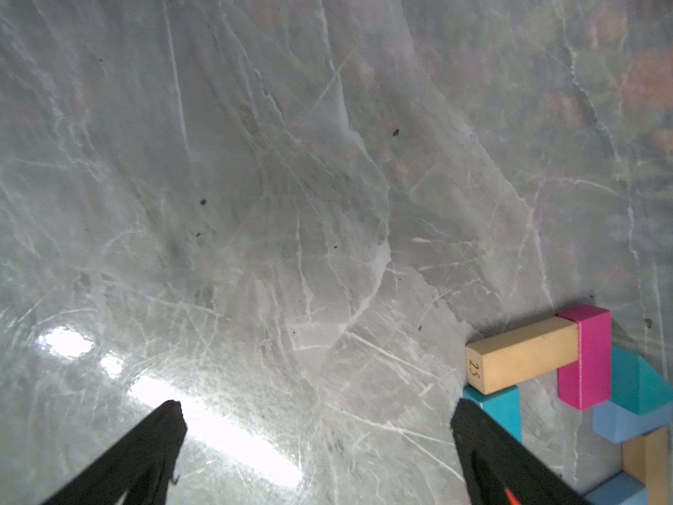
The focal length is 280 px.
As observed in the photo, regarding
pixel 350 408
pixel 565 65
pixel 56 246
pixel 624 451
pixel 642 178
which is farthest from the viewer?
pixel 624 451

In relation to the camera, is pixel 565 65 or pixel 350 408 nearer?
pixel 350 408

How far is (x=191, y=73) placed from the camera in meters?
0.123

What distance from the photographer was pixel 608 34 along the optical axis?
19.1 cm

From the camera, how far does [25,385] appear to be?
0.115 metres

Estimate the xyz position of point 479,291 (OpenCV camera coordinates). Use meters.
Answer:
(0.089, 0.023, 0.180)

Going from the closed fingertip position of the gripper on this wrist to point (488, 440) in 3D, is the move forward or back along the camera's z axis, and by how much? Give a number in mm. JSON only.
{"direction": "back", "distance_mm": 17}

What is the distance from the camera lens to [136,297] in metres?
0.124

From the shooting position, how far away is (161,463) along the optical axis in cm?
8.0

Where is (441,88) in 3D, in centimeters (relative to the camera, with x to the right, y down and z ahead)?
(5.7, -8.5, 15.9)

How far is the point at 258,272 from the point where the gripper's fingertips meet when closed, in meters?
0.070

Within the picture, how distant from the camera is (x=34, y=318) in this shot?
114 mm

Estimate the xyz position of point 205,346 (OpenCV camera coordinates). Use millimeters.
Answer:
(-64, 43, 135)

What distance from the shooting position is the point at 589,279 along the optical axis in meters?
0.208

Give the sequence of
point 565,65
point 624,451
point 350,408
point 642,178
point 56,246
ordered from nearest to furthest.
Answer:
point 56,246 < point 350,408 < point 565,65 < point 642,178 < point 624,451

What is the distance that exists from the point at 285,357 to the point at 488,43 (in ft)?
0.655

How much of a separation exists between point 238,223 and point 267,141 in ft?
0.129

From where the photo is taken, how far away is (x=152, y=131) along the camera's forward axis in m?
0.120

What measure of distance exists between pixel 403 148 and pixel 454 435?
4.94 inches

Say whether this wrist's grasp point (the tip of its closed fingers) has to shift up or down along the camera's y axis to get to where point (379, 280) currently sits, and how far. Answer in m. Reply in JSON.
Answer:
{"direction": "up", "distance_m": 0.036}

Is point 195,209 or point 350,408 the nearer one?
point 195,209

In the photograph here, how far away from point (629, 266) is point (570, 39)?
156mm

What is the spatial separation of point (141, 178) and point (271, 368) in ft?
0.340

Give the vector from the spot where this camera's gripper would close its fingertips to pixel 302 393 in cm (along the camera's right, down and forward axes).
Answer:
(-1.5, 2.1, 5.7)

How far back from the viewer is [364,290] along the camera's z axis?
0.157 metres

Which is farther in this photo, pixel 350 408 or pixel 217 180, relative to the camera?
pixel 350 408
